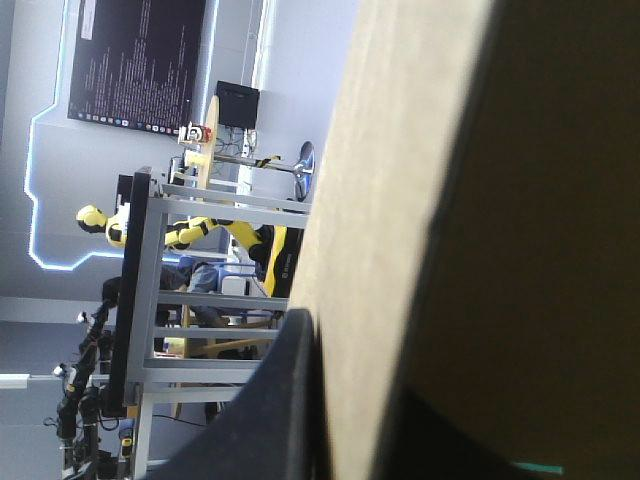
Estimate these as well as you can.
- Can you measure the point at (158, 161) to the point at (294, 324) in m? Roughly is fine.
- approx 5.3 m
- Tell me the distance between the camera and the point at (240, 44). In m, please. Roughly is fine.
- Estimated at 5.1 m.
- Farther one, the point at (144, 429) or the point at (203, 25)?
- That would be the point at (203, 25).
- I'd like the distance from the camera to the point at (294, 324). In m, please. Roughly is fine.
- About 0.1 m from the camera.
